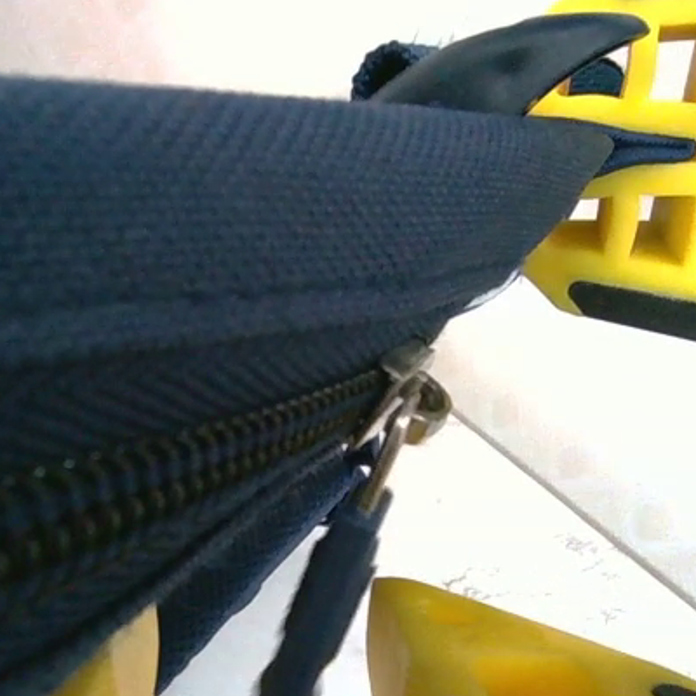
* **offset from gripper axis to the bag near x=47, y=340 (centimetres; use signs: + is right and up):** -1.5, 5.3
* **depth of the bag near x=47, y=340 (centimetres):** 4.7
